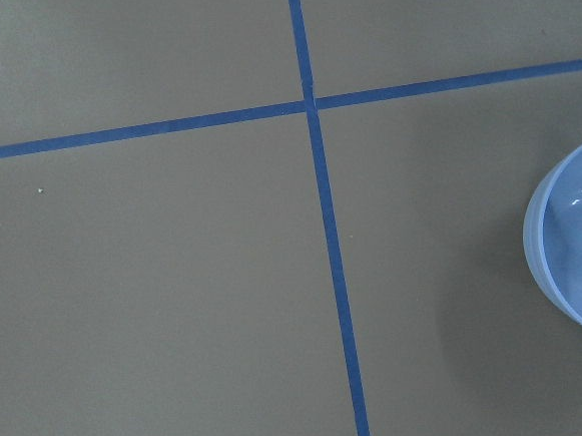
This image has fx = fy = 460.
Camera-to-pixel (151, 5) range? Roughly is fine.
40 cm
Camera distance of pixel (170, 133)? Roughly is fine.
39 cm
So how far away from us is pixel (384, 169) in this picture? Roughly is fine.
39 cm
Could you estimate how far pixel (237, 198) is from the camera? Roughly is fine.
39 cm
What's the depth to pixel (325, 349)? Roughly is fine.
38 cm
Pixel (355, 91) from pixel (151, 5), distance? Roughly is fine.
19 cm
